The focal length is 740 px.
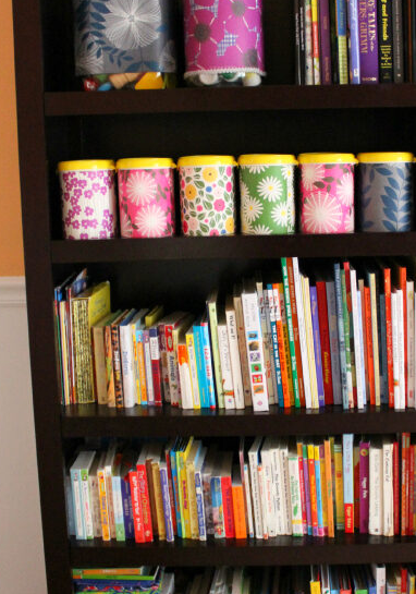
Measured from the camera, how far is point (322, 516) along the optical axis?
59.0 inches

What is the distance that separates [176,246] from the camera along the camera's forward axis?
1409 mm

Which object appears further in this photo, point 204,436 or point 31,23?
point 204,436

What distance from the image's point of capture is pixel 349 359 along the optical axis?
1.44 metres

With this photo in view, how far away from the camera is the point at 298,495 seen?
150 cm

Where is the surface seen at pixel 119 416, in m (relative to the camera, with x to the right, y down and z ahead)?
(-0.17, 0.23, 1.47)

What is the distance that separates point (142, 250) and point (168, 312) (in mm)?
320

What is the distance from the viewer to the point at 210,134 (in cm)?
167

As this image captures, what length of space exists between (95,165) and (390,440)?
2.63 feet

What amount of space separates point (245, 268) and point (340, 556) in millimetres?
656

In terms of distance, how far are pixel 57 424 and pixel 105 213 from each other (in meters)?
0.42

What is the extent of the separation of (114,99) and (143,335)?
0.45 meters

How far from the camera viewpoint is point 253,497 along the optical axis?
150 cm

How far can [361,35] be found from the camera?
135 cm

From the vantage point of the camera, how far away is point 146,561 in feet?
4.95

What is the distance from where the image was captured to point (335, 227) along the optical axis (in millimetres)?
1400

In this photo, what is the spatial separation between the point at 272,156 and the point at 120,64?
0.33 metres

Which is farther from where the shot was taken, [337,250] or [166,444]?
[166,444]

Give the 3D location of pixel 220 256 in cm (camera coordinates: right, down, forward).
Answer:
(2, -8, 141)

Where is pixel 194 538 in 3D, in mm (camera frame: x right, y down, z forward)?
(-27, 495, 1530)

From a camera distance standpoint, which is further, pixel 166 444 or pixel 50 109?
pixel 166 444
